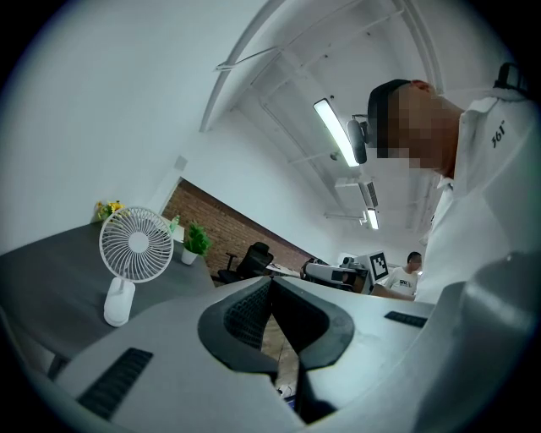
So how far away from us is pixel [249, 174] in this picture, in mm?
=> 2464
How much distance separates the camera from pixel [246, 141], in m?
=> 2.313
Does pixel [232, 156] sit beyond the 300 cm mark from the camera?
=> no
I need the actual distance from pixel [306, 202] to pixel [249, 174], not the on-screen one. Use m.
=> 1.859
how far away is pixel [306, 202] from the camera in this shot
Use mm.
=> 3535
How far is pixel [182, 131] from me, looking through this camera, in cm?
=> 102.1
